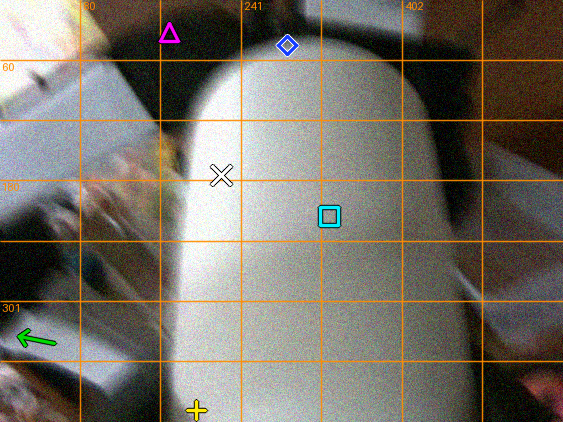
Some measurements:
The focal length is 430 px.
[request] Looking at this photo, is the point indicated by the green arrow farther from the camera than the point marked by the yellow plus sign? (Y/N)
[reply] Y.
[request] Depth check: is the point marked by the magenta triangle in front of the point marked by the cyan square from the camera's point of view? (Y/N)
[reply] N.
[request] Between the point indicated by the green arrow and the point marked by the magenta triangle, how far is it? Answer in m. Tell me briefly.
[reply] Best guess: 0.270 m.
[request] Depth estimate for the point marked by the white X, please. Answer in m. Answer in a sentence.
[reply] I'd say 0.092 m.
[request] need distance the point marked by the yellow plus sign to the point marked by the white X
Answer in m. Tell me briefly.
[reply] Estimated: 0.045 m.
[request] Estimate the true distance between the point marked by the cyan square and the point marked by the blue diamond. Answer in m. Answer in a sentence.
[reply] That's roughly 0.047 m.
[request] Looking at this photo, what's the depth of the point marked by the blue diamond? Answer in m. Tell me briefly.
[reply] 0.102 m, roughly.
